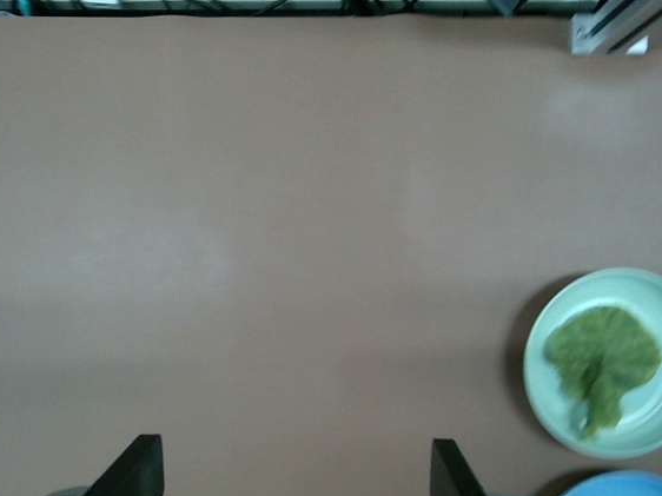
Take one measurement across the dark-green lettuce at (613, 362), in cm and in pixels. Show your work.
Real size: about 10.7 cm
Edge pixels: (562, 386), (657, 343)
Size in the image = sqrt((657 - 562)^2 + (386 - 343)^2) = 104 px
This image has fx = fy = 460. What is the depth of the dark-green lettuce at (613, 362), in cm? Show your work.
Distance from the camera = focal length * real size / size in the image = 460 * 10.7 / 104 = 47.3 cm
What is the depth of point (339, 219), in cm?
49.7
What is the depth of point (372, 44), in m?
0.494
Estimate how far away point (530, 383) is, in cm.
48.8
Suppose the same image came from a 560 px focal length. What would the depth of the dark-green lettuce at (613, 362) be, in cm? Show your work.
Distance from the camera = focal length * real size / size in the image = 560 * 10.7 / 104 = 57.6 cm
